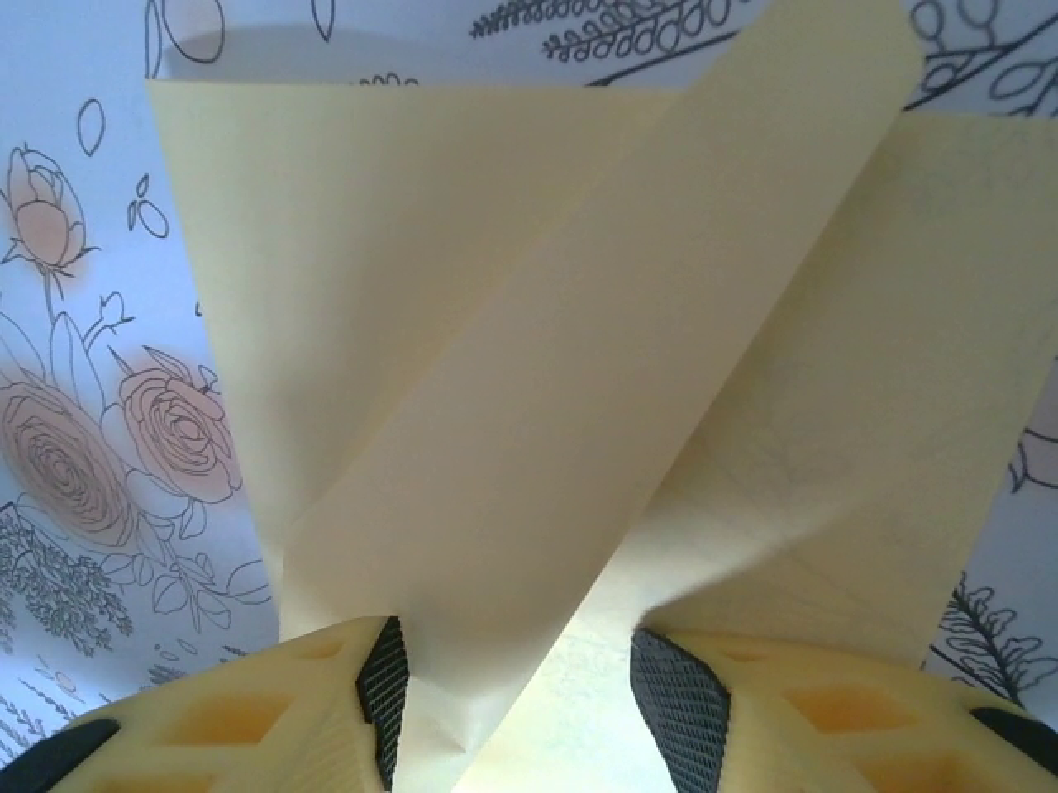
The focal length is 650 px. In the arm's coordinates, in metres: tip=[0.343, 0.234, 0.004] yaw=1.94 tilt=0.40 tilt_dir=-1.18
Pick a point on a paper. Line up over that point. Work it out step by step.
Paper: at (546, 380)
Spot straight below the gripper: (542, 641)
Error right in the image ≈ 0.002 m
Error up in the image ≈ 0.043 m
Image right, in the arm's axes = (cos(yaw), sin(yaw)) = (cos(1.94), sin(1.94)) = (-0.361, 0.933)
Image up, in the arm's axes = (-sin(yaw), cos(yaw)) = (-0.933, -0.361)
Move = error right × image right + error up × image up = 0.002 × (-0.361, 0.933) + 0.043 × (-0.933, -0.361) = (-0.041, -0.014) m
Target = tip + move = (0.343, 0.234) + (-0.041, -0.014) = (0.302, 0.220) m
Length of the move = √((-0.041)² + (-0.014)²) = 0.043 m
Lined up before moving (within 0.02 m)? 0.043 ≥ 0.02, so no
